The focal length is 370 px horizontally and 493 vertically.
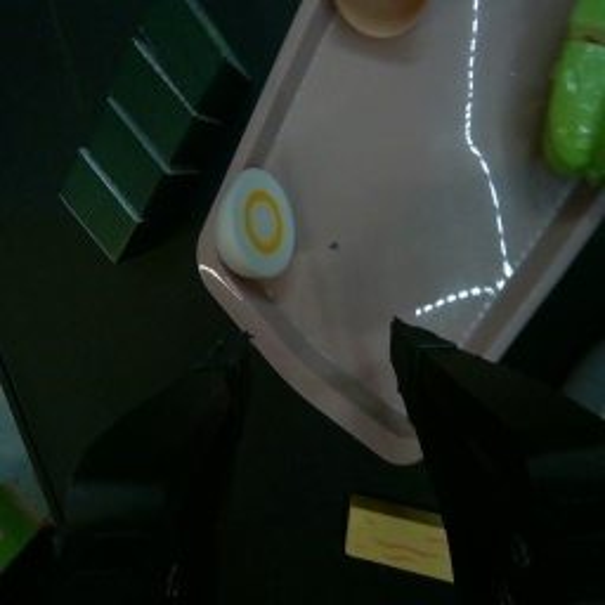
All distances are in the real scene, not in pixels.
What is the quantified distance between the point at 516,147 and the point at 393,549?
180 mm

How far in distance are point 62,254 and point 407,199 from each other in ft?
0.677

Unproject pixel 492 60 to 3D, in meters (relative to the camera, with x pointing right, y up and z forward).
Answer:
(0.088, 0.084, 0.171)

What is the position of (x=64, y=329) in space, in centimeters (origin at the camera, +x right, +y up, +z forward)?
(-15.4, -1.4, 23.7)

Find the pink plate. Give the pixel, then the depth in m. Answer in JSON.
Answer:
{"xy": [391, 225], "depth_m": 0.190}

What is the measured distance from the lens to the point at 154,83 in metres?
0.163

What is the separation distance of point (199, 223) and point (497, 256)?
159 millimetres

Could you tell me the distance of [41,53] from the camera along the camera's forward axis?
210mm

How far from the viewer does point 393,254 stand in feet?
0.632

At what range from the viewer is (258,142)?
0.185 metres

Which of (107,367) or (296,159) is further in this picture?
(107,367)

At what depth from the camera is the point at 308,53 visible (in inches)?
7.00

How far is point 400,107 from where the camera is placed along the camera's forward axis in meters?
0.180

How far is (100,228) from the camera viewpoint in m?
0.179

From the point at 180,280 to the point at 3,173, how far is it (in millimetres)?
123

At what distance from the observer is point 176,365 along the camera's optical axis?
0.229m
